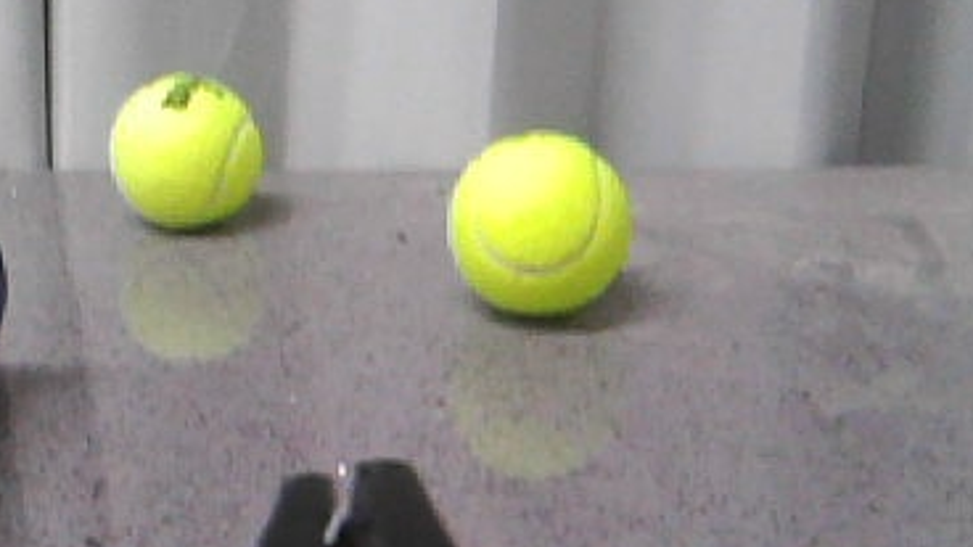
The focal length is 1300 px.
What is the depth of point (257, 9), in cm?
67.3
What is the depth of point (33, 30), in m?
0.66
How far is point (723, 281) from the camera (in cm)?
51.5
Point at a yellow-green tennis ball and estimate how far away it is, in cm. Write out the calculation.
Pixel: (540, 207)
Edges: (474, 159), (605, 290)
Size in the image = √((605 - 474)² + (290 - 159)²) = 185 px
Actual size ≈ 6.6 cm
Depth = focal length × actual size / size in the image = 1300 × 6.6 / 185 = 46.4 cm
